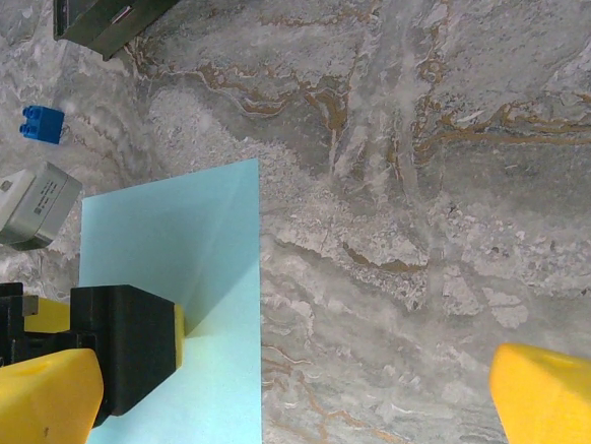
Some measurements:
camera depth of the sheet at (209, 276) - 23.9 centimeters
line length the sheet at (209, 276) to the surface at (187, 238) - 3.2 centimeters
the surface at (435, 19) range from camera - 17.2 centimeters
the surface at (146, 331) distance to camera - 19.7 centimeters
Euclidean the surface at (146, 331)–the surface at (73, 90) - 27.8 centimeters
